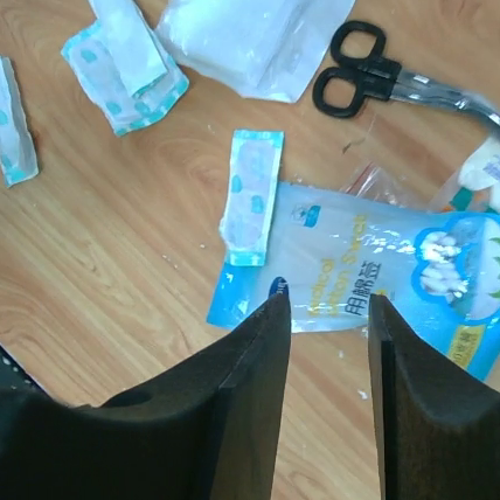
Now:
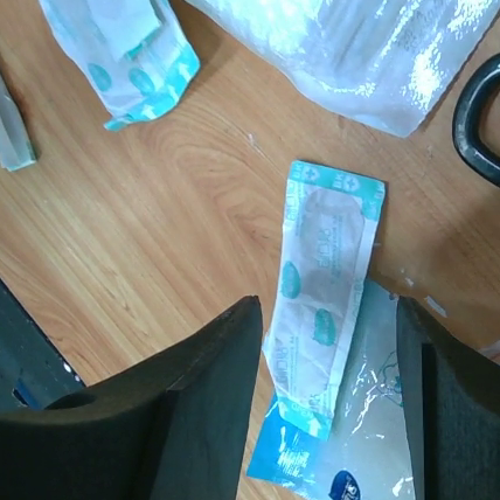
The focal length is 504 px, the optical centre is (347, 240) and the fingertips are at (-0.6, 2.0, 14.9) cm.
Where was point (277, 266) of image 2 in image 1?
[226, 183]
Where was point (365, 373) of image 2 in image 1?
[283, 219]
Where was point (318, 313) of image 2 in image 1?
[253, 198]
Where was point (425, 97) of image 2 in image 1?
[298, 90]
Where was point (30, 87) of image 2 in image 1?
[48, 127]
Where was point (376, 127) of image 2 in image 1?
[277, 106]
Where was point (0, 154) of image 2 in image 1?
[7, 174]
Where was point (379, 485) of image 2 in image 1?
[299, 271]
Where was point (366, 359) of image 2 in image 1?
[282, 212]
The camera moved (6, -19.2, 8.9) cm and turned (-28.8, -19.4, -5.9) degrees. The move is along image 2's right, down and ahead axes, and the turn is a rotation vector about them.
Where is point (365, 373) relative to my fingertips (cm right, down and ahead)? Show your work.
In image 1: (283, 219)
Lens distortion: small
Corrected for the turn = (283, 219) rotated by (28.8, 19.4, 5.9) degrees = (482, -69)
Parallax in y = -69 - 373 = -442 px
Pixels from centre = -69 - 240 = -309 px
Depth = (focal length * move down - pixels from centre * move ahead) / parallax = (504 * (-19.2) - (-309) * 8.9) / (-442) = (-9676.8 - (-2750.1)) / (-442) = -6926.7 / (-442) = 15.7 cm
Right of the camera = (x - centre x) * depth / focal length = (365 - 347) * 15.7 / 504 = 0.6 cm
Down from the camera = (y - centre y) * depth / focal length = (373 - 240) * 15.7 / 504 = 4.1 cm
Offset = (right, down, depth) - fingertips = (0.6, 4.1, 15.7) - (-0.6, 2.0, 14.9) = (1.2, 2.1, 0.8) cm
Is that point where the fingertips would close? no
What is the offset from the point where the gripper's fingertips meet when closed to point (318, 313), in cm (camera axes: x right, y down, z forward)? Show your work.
In image 1: (253, 198)
Lens distortion: small
Corrected for the turn = (253, 198) rotated by (28.8, 19.4, 5.9) degrees = (449, -98)
Parallax in y = -98 - 313 = -411 px
Pixels from centre = -98 - 240 = -338 px
Depth = (focal length * move down - pixels from centre * move ahead) / parallax = (504 * (-19.2) - (-338) * 8.9) / (-411) = (-9676.8 - (-3008.2)) / (-411) = -6668.6 / (-411) = 16.2 cm
Right of the camera = (x - centre x) * depth / focal length = (318 - 347) * 16.2 / 504 = -0.9 cm
Down from the camera = (y - centre y) * depth / focal length = (313 - 240) * 16.2 / 504 = 2.3 cm
Offset = (right, down, depth) - fingertips = (-0.9, 2.3, 16.2) - (-0.6, 2.0, 14.9) = (-0.3, 0.3, 1.3) cm
Is that point where the fingertips would close? maybe
